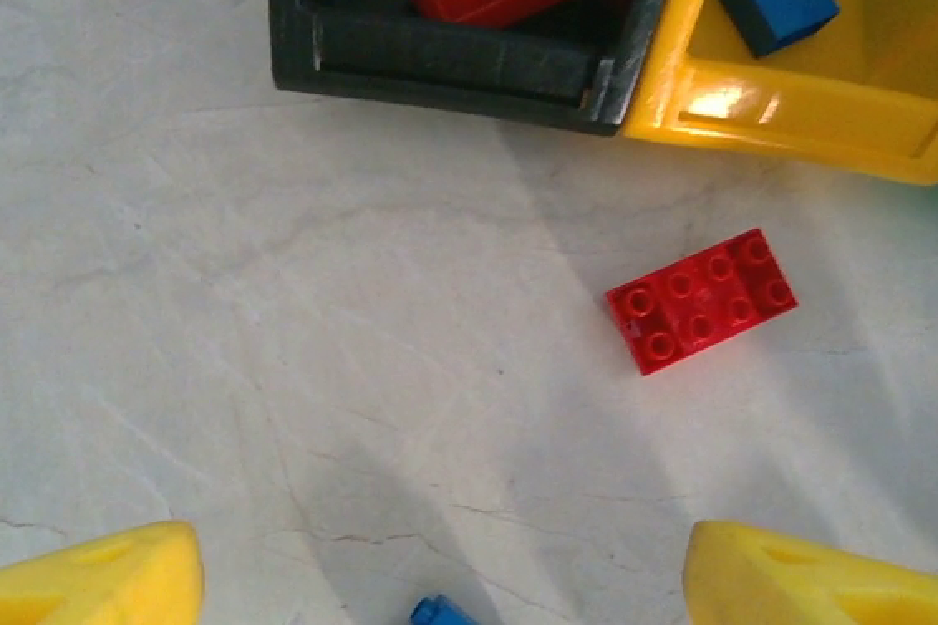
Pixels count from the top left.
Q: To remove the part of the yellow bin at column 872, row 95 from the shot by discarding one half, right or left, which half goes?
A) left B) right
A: B
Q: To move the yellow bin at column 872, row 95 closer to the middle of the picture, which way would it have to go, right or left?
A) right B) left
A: B
